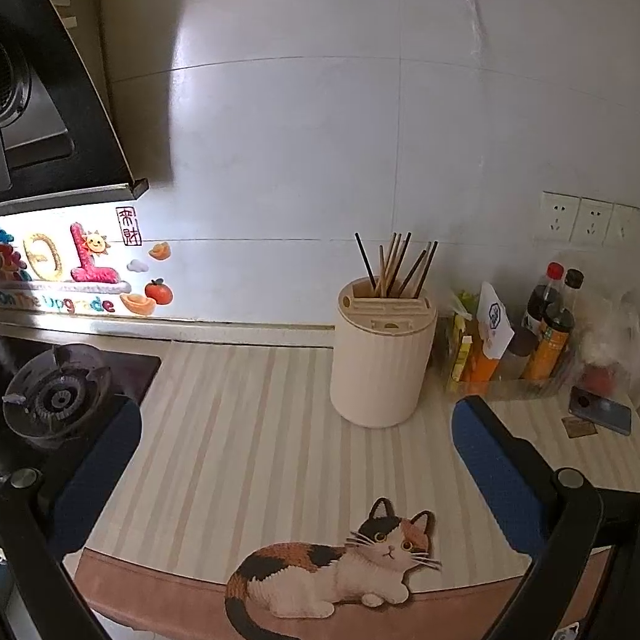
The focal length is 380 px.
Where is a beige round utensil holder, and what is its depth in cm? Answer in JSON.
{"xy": [382, 345], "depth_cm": 50.5}
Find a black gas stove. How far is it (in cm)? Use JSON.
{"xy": [53, 409], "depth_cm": 54.3}
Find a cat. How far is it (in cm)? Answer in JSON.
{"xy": [296, 579], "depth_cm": 38.3}
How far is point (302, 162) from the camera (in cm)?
57.9
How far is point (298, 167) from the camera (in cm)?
58.4
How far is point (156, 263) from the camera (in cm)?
68.9
